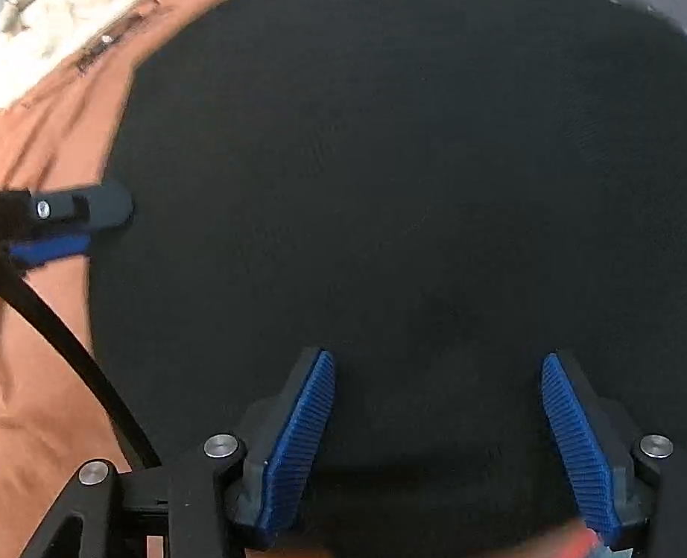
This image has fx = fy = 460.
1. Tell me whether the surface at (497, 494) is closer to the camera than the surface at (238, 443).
no
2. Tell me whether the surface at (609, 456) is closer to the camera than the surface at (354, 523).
yes
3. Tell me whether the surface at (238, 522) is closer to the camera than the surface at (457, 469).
yes
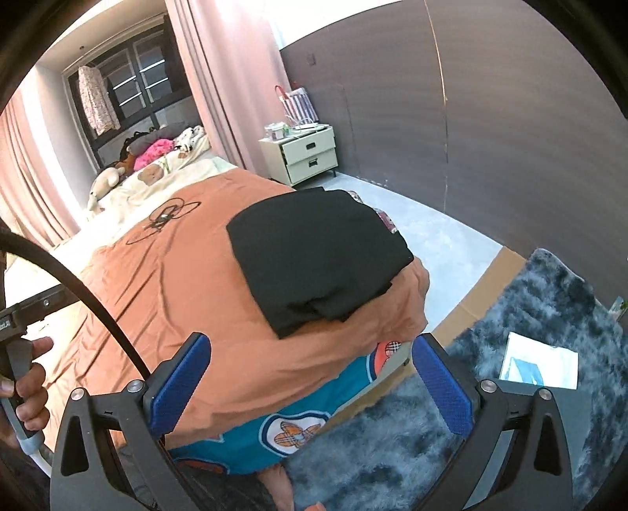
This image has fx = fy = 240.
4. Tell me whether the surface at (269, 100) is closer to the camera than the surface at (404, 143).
no
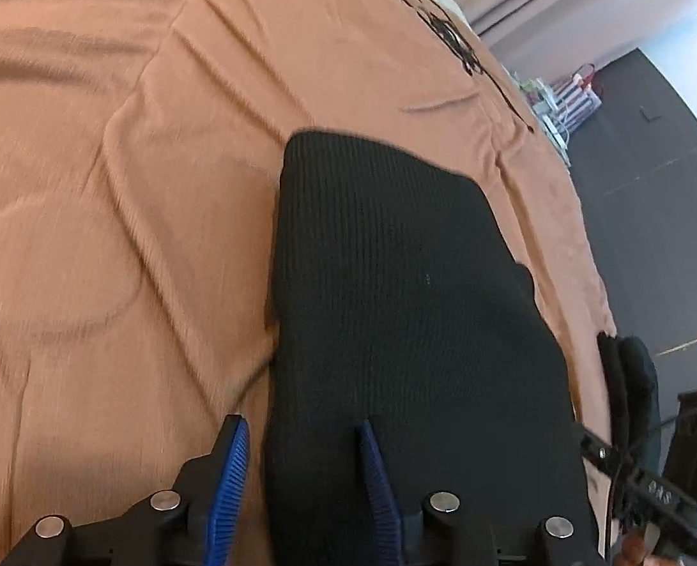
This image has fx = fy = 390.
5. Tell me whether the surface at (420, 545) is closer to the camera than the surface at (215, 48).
yes
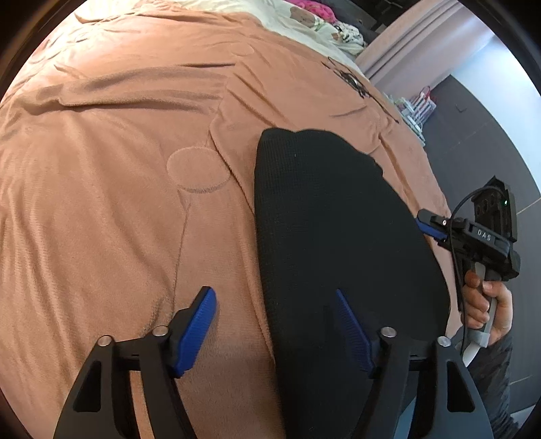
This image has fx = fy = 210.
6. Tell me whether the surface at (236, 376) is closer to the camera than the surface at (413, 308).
yes
